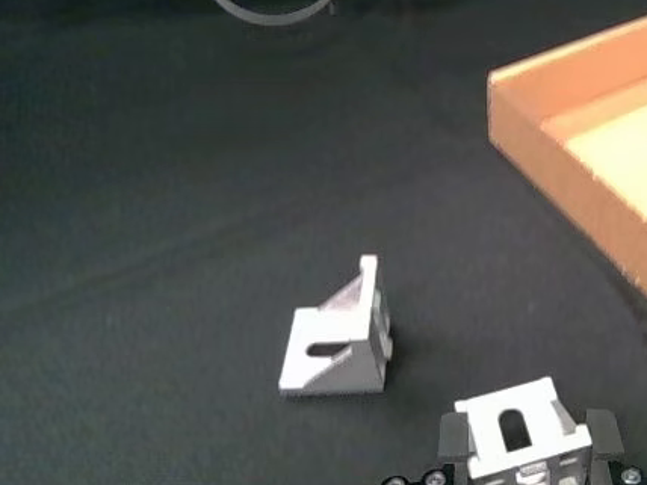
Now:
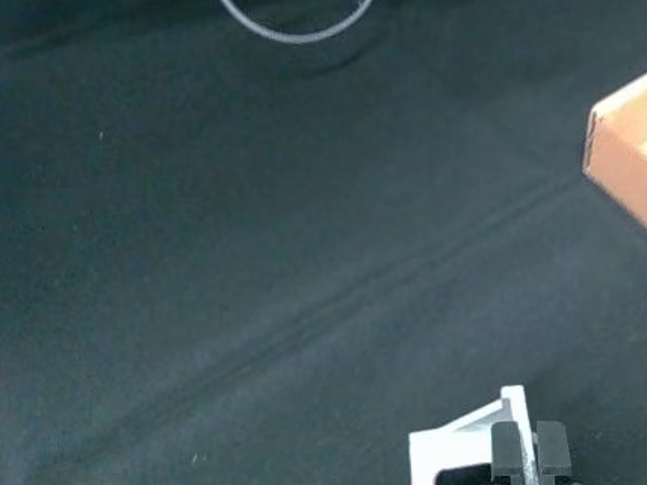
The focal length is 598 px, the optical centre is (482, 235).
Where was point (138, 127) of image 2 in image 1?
[127, 85]
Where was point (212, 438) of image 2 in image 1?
[130, 307]
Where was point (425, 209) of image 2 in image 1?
[349, 157]
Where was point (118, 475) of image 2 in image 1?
[47, 327]
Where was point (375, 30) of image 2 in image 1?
[340, 29]
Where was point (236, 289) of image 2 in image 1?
[178, 203]
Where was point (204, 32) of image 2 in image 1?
[198, 22]
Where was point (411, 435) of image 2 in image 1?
[297, 311]
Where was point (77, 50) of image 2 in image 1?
[91, 29]
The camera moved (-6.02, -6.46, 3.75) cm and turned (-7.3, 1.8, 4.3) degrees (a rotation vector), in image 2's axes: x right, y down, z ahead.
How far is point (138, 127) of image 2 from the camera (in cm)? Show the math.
Same point in image 1: (127, 85)
Lens distortion: small
With the camera's turn undone = (127, 85) rotated by (7.3, -1.8, -4.3) degrees = (73, 27)
Shift in y = 27 - 127 = -100 px
Pixels from centre = 27 - 235 = -208 px
Depth = (focal length * move down - pixels from centre * move ahead) / shift = (598 * (-6.46) - (-208) * 3.75) / (-100) = (-3863.08 - (-780)) / (-100) = -3083.08 / (-100) = 30.8 cm
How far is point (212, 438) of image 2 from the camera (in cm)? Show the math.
Same point in image 1: (130, 307)
Lens distortion: small
With the camera's turn undone = (130, 307) rotated by (7.3, -1.8, -4.3) degrees = (112, 258)
Shift in y = 258 - 438 = -180 px
Pixels from centre = 258 - 235 = 23 px
Depth = (focal length * move down - pixels from centre * move ahead) / shift = (598 * (-6.46) - 23 * 3.75) / (-180) = (-3863.08 - 86.25) / (-180) = -3949.33 / (-180) = 21.9 cm
